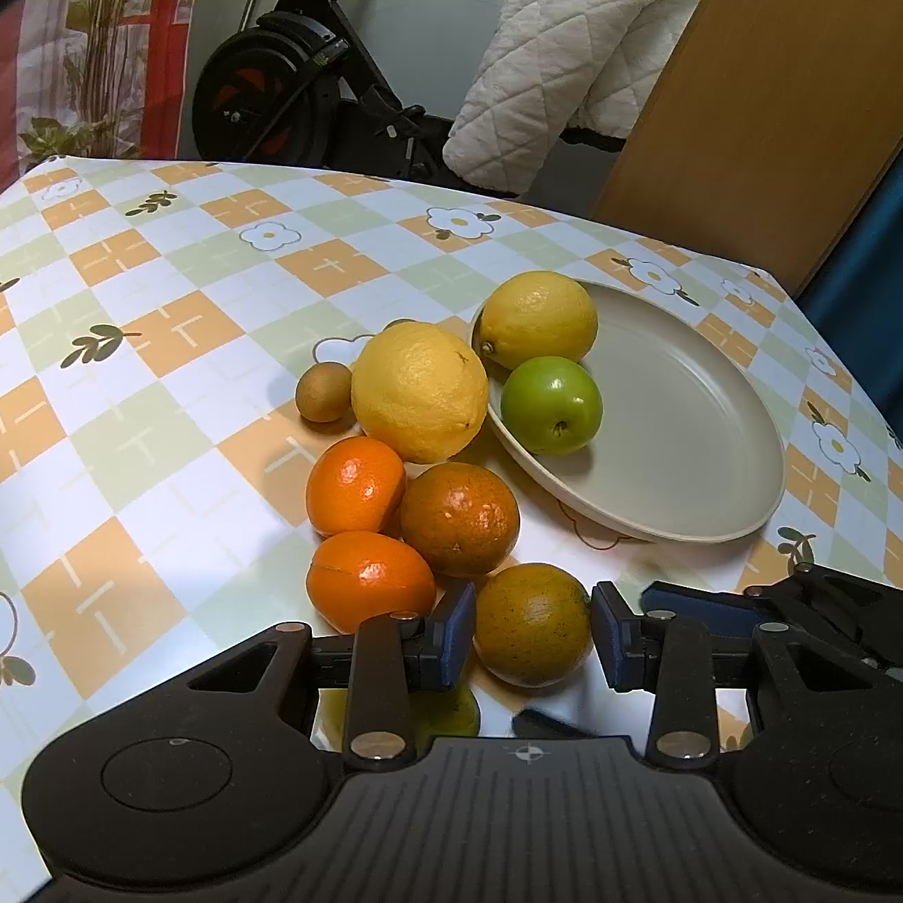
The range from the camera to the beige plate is 29 cm.
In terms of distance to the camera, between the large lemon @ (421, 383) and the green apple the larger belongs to the green apple.
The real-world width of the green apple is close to 5 cm.
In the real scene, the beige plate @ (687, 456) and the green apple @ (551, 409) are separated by 11 cm, point to point.
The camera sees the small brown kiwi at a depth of 21 cm.
